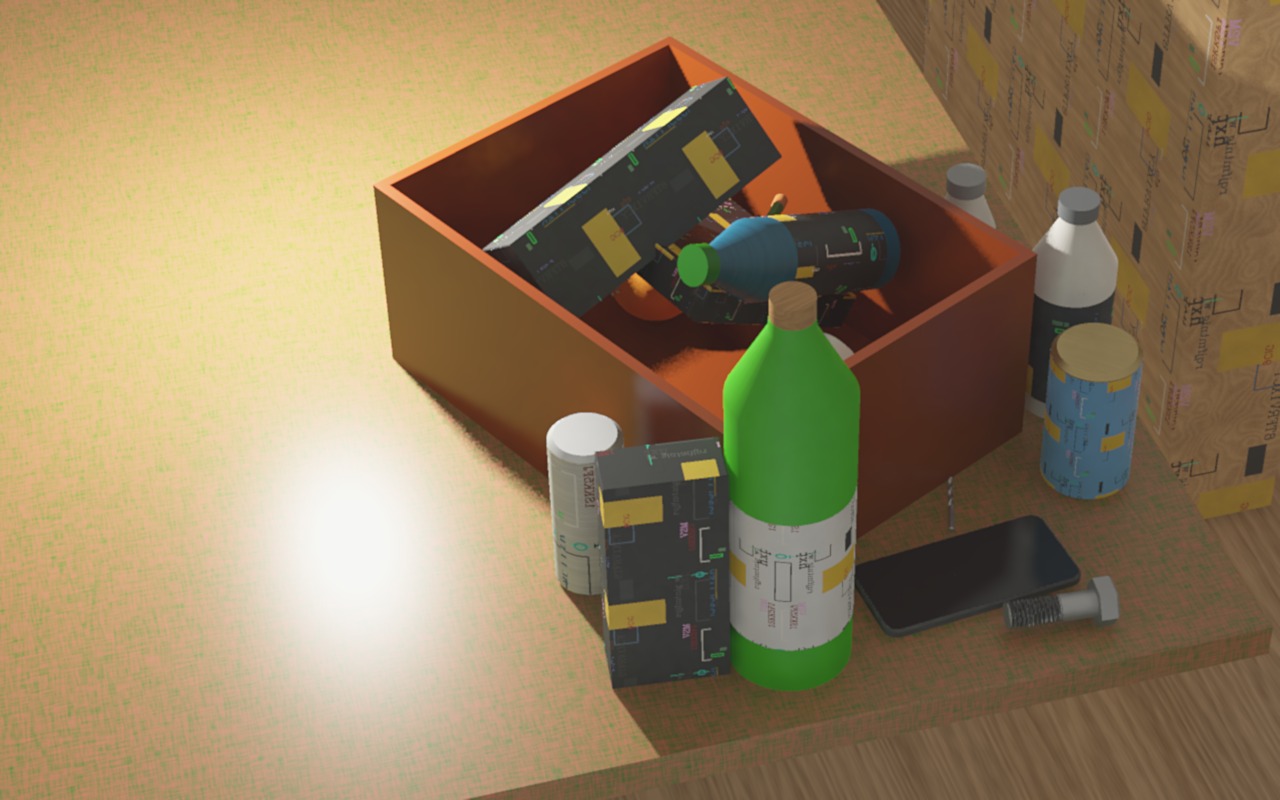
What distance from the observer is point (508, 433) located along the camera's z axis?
2.047 meters

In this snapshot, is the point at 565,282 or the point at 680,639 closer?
the point at 680,639

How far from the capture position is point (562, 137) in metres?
2.140

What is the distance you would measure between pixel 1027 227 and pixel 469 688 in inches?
72.27

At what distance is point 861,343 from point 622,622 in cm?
41.7

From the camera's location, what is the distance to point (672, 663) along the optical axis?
72.97 inches

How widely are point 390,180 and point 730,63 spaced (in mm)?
518

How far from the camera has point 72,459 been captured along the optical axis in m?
2.062

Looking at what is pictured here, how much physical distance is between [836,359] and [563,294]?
0.312m

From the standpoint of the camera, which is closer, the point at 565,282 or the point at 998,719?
the point at 565,282

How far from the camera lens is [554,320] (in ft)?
6.276

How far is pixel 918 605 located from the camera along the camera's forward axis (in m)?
1.905

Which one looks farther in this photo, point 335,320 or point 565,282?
point 335,320

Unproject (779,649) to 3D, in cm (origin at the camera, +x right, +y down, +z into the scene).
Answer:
(9.5, 17.0, 183.1)

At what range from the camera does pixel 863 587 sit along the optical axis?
1920 millimetres

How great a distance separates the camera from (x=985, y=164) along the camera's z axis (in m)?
3.657

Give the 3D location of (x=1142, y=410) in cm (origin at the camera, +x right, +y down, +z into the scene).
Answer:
(60.7, 1.3, 325.6)

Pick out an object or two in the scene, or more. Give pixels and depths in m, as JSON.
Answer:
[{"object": "bottle", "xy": [796, 254], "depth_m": 1.944}]
